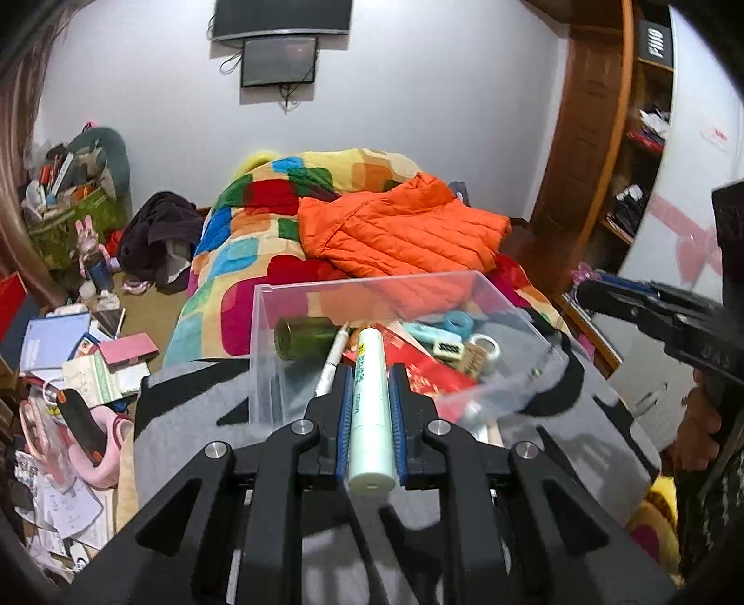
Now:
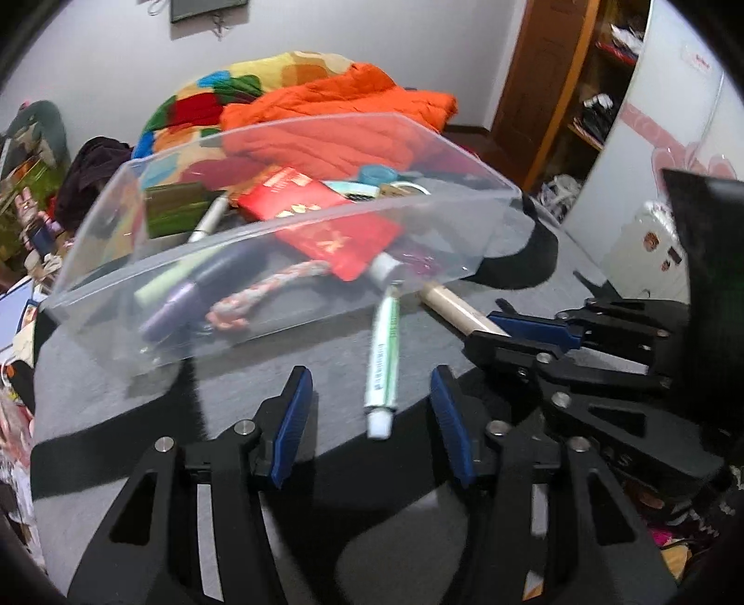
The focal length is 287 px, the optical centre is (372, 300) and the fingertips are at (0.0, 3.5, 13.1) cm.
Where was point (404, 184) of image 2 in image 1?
[479, 337]
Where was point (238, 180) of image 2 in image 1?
[350, 314]
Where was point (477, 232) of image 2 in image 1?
[531, 381]
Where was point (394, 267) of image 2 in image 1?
[479, 413]
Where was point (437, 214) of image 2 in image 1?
[512, 386]
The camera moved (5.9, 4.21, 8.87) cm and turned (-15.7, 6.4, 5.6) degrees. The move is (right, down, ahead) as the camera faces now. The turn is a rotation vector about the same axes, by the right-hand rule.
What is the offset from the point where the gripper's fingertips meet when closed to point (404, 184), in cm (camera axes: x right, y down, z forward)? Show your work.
In image 1: (479, 337)
Lens distortion: too large to triangulate
Depth ≈ 22.6 cm
Right of the camera ≈ 2.7 cm
Down from the camera ≈ -9.7 cm
Offset = (right, down, depth) - fingertips = (2.7, -9.7, 22.6) - (0.0, 3.5, 13.1) = (2.7, -13.2, 9.5) cm
If I closed now, would that point be between the fingertips? no
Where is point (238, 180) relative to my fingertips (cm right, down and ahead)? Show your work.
In image 1: (350, 314)
Lens distortion: too large to triangulate
Depth ≈ 21.1 cm
Right of the camera ≈ -11.5 cm
Down from the camera ≈ -10.3 cm
Offset = (right, down, depth) - fingertips = (-11.5, -10.3, 21.1) - (0.0, 3.5, 13.1) = (-11.5, -13.8, 8.0) cm
If I closed now, would that point be between the fingertips? no
